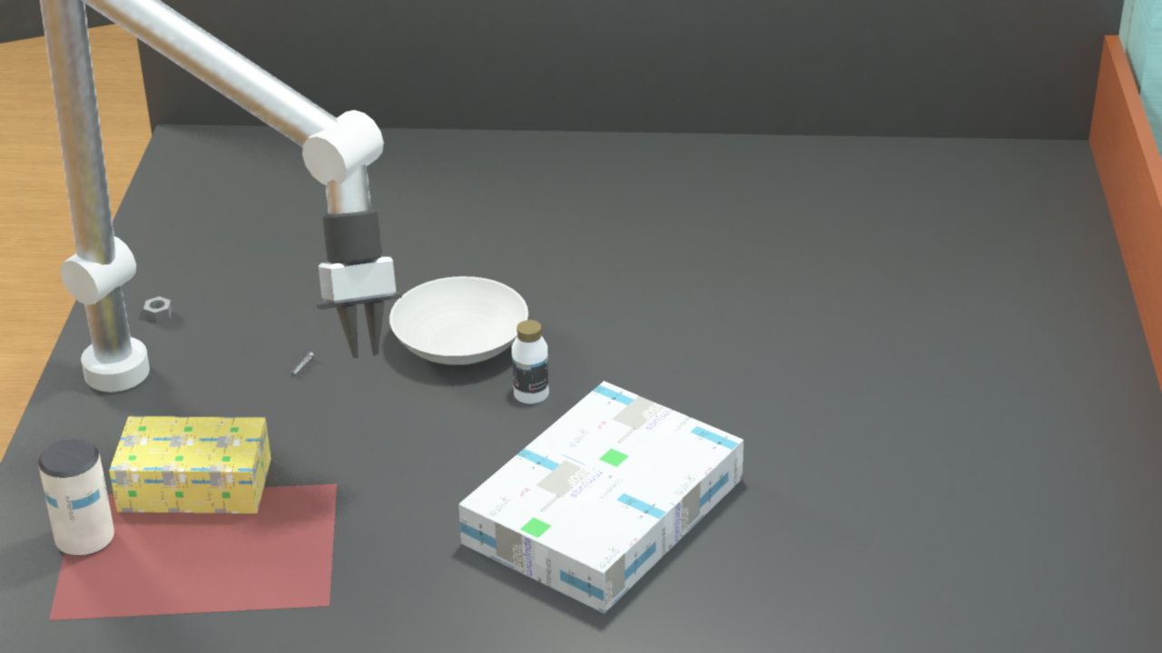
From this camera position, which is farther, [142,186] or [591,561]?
[142,186]

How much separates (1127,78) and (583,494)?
3.496 feet

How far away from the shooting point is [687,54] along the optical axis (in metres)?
2.972

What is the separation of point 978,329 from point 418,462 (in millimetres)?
752

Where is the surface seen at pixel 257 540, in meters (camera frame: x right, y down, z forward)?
(-0.367, 0.243, 2.305)

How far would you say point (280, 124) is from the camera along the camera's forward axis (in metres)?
2.227

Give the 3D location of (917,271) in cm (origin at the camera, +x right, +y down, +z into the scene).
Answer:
(45.3, -7.4, 273.5)

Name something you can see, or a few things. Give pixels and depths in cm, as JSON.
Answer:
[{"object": "box", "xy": [601, 495], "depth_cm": 227.0}, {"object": "nut", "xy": [157, 309], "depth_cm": 265.7}]

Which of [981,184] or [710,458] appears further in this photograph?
[981,184]

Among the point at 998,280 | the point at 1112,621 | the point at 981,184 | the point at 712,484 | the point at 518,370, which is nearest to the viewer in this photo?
the point at 1112,621

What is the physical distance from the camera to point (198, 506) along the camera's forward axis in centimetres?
234.0

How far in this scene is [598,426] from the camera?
2.372 metres

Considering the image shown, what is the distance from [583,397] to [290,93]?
552 millimetres

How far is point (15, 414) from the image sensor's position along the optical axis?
11.711 feet

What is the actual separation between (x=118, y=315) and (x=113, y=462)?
246 mm

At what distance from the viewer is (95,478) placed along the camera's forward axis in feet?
7.357

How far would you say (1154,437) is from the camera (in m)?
2.436

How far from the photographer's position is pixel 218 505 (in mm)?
2338
